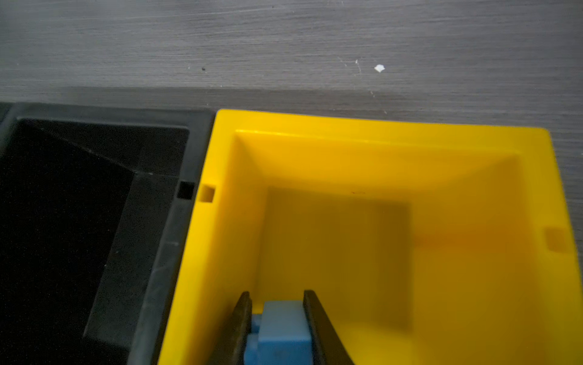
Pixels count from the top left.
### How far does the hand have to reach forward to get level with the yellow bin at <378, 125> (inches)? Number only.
0.7

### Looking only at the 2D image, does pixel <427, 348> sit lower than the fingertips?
yes

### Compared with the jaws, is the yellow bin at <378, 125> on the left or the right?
right

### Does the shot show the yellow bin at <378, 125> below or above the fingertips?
above

